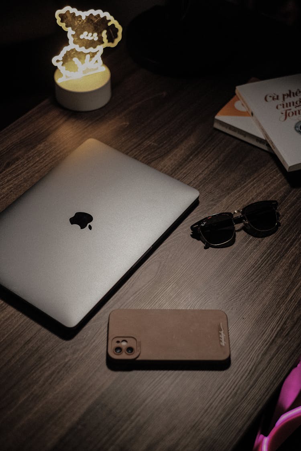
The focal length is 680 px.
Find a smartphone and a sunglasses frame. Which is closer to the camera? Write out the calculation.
Smartphone: at (168, 338), depth ≈ 87.7 cm
Sunglasses frame: at (234, 222), depth ≈ 100.3 cm
Comparison: 87.7 < 100.3
Closer to the camera: smartphone
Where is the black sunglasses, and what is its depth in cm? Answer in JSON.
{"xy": [227, 222], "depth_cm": 99.5}
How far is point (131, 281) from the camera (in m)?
0.949
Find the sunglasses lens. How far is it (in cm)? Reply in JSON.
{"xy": [217, 229], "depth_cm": 98.8}
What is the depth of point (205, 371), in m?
0.874
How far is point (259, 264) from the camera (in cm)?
97.0
